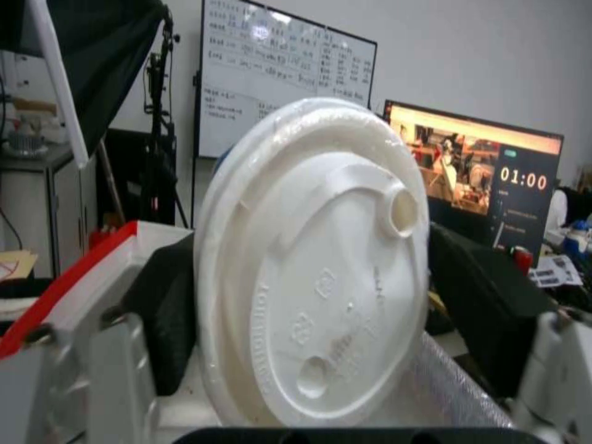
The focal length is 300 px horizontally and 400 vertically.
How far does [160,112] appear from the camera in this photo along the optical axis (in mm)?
1677

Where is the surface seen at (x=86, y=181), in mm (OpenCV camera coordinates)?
(-1397, -211, 1967)

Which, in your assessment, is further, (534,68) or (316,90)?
(534,68)

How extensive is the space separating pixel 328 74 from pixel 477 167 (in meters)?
1.666

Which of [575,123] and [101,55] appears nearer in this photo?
[101,55]

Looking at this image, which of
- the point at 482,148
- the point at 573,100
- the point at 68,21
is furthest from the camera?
the point at 573,100

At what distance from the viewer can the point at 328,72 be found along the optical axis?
2.531 m

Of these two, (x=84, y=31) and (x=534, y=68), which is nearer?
(x=84, y=31)

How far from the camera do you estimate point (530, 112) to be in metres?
3.679

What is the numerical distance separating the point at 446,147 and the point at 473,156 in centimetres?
9.9

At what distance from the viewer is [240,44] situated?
2206 mm

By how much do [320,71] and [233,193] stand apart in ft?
8.503

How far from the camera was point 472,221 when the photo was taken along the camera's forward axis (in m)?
1.139

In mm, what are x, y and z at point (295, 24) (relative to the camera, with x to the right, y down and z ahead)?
(-18, -1172, 2336)

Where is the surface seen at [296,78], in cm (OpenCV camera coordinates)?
(-0.9, -88.5, 242.1)

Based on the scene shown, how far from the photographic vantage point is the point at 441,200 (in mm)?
1162

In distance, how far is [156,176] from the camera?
1.786 meters

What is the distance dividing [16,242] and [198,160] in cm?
123.9

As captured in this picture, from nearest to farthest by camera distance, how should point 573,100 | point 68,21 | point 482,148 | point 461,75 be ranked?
point 68,21
point 482,148
point 461,75
point 573,100

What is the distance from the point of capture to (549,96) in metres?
3.735

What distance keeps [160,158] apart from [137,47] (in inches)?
30.93

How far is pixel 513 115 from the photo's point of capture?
357.5 cm

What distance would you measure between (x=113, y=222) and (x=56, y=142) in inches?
30.02
